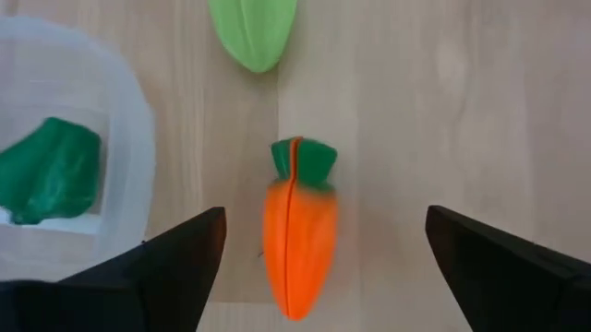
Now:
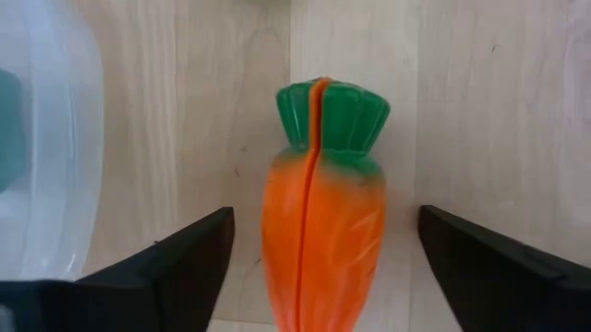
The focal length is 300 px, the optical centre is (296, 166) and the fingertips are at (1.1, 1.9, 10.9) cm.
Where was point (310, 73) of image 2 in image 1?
[290, 133]
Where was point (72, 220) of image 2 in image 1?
[129, 233]
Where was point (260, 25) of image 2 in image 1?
[259, 104]
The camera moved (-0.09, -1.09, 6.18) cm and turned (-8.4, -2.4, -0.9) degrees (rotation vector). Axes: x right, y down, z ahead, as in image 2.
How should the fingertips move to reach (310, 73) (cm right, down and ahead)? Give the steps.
Match in image 1: (290, 133)
Lens distortion: small
With the camera's turn undone = (290, 133) rotated by (8.4, 2.4, 0.9) degrees = (303, 87)
Parallax in y = 87 − 73 = 14 px
Pixels from centre = 87 − 166 = -79 px
Depth = (focal length × move down − pixels from centre × move ahead) ÷ parallax = (300 × (-1.09) − (-79) × 6.18) ÷ 14 = (-327 − (-488.22)) ÷ 14 = 161.22 ÷ 14 = 11.5 cm
Right of the camera = (x − centre x) × depth ÷ focal length = (310 − 296) × 11.5 ÷ 300 = 0.5 cm
Down from the camera = (y − centre y) × depth ÷ focal length = (73 − 166) × 11.5 ÷ 300 = -3.6 cm
From the fingertips = (right, down, depth) − fingertips = (0.5, -3.6, 11.5) − (1.1, 1.9, 10.9) = (-0.6, -5.5, 0.6) cm
Between the fingers? no
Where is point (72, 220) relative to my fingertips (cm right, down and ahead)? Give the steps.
Match in image 1: (129, 233)
Lens distortion: small
With the camera's turn undone = (129, 233) rotated by (8.4, 2.4, 0.9) degrees = (148, 185)
Parallax in x = 148 − 72 = 76 px
Pixels from centre = 148 − 296 = -148 px
Depth = (focal length × move right − pixels from centre × move ahead) ÷ parallax = (300 × (-0.09) − (-148) × 6.18) ÷ 76 = (-27 − (-914.64)) ÷ 76 = 887.64 ÷ 76 = 11.7 cm
Right of the camera ≈ -8.9 cm
Down from the camera ≈ 2.2 cm
From the fingertips = (right, down, depth) − fingertips = (-8.9, 2.2, 11.7) − (1.1, 1.9, 10.9) = (-10.0, 0.3, 0.8) cm
Between the fingers? no
